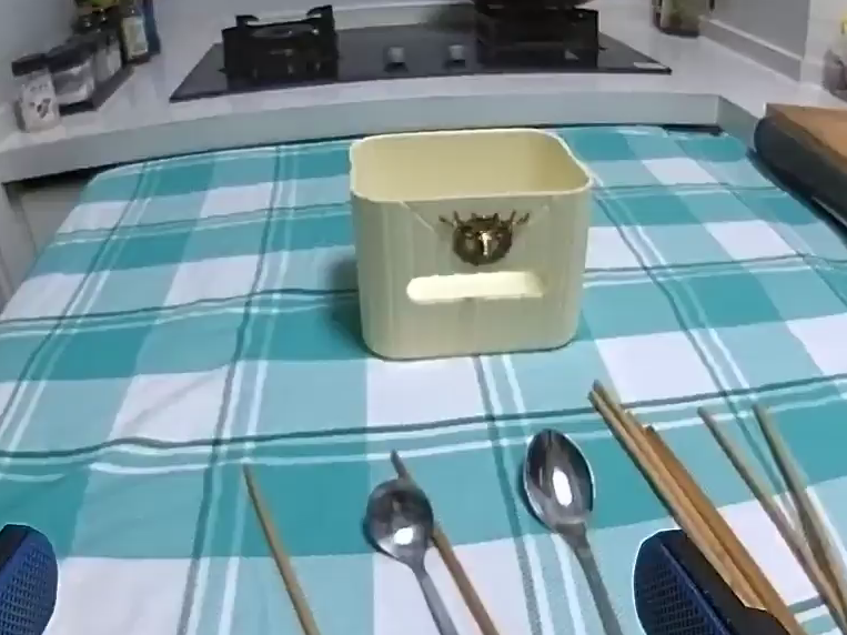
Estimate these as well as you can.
Does the cream utensil holder seen at x=470, y=223 stretch wider than 400 millimeters? Return a boolean.
=> false
the spoon seen at x=556, y=474 or the cream utensil holder seen at x=470, y=223 nearer to camera
=> spoon
